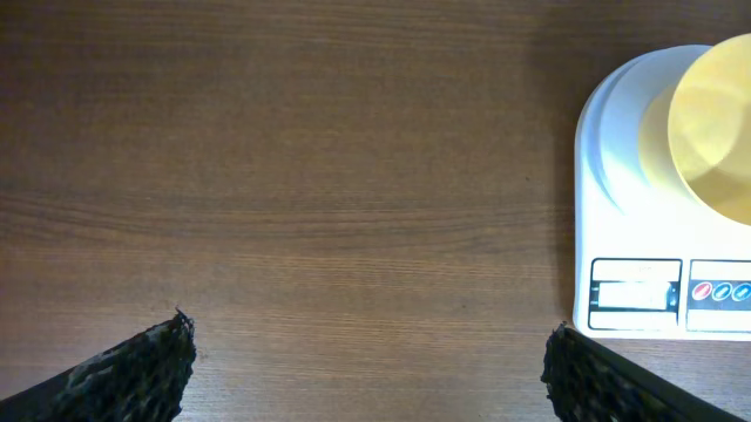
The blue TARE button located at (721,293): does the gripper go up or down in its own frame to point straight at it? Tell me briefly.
Move down.
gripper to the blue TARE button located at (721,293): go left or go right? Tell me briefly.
Right, judging by the image.
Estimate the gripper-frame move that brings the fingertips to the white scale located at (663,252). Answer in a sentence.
It's 21.6 cm right, 8.0 cm down and 17.1 cm forward in the gripper's frame.
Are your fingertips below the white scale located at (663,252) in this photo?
Yes.
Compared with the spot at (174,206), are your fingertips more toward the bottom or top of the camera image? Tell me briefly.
The fingertips are closer to the bottom edge than the spot at (174,206).
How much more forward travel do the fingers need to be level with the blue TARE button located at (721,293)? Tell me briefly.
The blue TARE button located at (721,293) is 15.8 cm ahead.
